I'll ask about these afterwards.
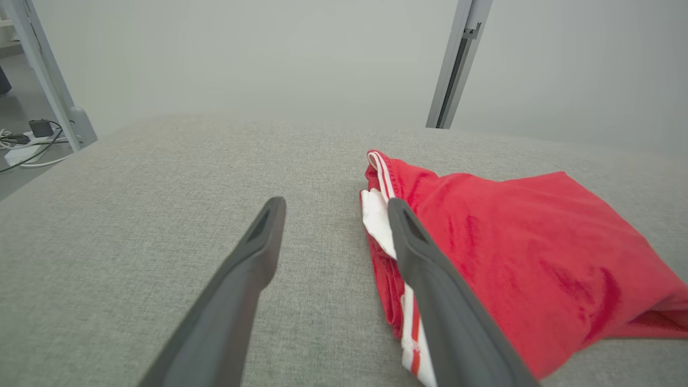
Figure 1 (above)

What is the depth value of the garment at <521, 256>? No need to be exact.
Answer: roughly 179 millimeters
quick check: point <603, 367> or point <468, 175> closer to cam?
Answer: point <603, 367>
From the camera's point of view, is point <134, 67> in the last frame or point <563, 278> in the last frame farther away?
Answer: point <134, 67> in the last frame
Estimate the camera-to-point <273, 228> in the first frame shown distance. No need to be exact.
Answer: roughly 87 millimeters
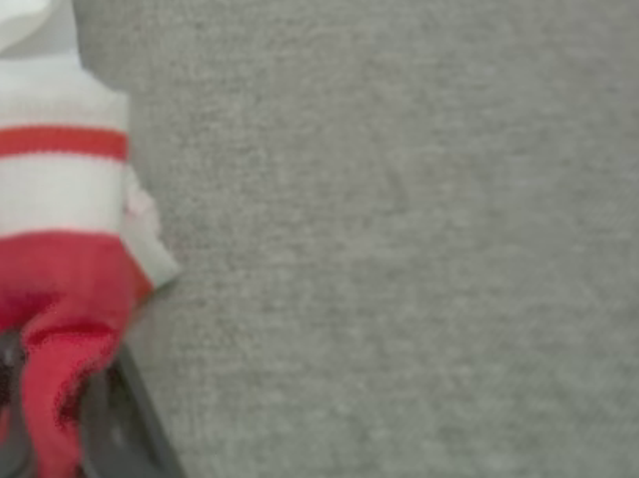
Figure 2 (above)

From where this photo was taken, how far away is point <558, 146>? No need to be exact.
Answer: roughly 134 millimeters
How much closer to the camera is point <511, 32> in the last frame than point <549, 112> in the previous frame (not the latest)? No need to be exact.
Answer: 544 millimeters
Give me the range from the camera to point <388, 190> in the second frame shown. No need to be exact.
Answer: roughly 124 millimeters
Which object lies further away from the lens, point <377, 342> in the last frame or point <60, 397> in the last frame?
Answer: point <377, 342> in the last frame
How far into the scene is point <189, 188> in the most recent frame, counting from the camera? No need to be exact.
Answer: roughly 120 millimeters
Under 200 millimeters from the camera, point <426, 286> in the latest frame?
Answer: yes
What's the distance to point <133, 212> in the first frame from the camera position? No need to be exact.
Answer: roughly 228 millimeters
